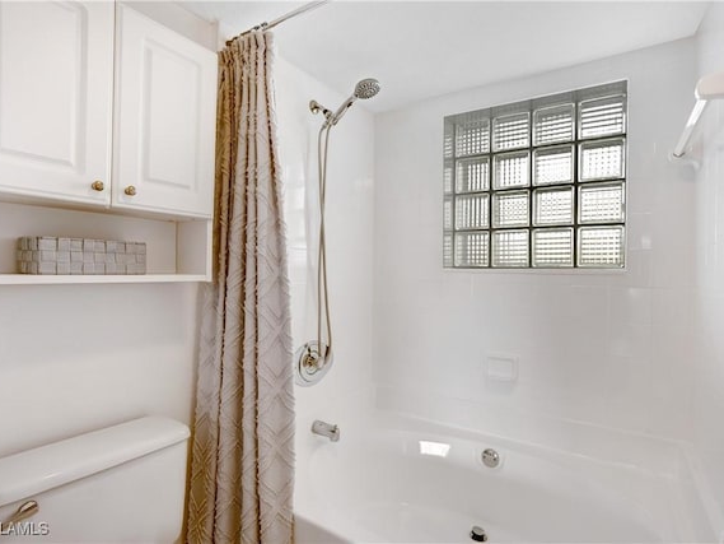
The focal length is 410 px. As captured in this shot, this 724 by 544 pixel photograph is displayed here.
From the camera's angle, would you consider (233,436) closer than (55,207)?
No

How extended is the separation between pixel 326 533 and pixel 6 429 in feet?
3.13

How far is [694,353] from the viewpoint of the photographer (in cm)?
159

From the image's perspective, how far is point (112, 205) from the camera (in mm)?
1114

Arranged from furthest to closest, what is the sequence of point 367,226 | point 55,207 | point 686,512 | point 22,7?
point 367,226, point 686,512, point 55,207, point 22,7

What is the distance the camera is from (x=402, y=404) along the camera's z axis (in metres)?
2.26

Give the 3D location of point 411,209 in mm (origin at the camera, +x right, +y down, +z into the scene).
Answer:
(277, -347, 2258)

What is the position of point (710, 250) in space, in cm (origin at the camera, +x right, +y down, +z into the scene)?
(118, -7, 136)

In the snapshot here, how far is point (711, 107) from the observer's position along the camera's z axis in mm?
1309

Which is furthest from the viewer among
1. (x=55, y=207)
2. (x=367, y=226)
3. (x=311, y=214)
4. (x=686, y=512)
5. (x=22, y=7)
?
(x=367, y=226)

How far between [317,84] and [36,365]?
5.25 feet

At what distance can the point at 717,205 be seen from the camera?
1.27 metres

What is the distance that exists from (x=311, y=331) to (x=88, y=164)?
1.15 meters

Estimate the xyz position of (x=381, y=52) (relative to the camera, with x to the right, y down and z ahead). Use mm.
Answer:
(83, -937, 1742)

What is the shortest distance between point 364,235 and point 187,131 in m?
1.18

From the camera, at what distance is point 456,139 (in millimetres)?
2188

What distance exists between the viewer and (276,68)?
1.77 metres

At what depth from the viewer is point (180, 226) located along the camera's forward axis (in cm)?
145

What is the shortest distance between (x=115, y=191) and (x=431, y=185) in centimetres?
153

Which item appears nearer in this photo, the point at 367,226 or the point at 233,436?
the point at 233,436

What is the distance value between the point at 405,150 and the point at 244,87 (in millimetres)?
1075

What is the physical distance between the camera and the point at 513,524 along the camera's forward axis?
1.74 m

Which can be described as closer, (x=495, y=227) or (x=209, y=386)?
(x=209, y=386)
